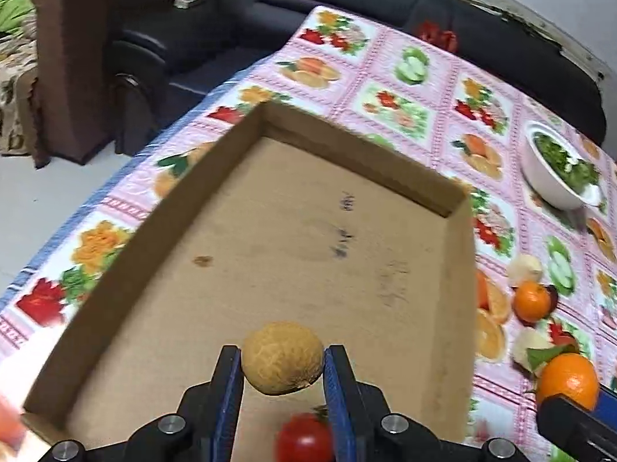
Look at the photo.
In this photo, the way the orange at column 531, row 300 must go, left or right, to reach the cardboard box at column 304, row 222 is left.
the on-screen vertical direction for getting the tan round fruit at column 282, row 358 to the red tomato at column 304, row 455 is down
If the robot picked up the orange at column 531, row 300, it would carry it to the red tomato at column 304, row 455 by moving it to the left in the frame.
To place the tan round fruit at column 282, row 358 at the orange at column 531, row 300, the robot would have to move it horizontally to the right in the image.
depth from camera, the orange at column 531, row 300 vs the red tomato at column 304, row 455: farther
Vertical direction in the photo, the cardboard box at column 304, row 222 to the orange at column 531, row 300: down.
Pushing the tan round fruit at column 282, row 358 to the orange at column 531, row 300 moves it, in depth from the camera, farther
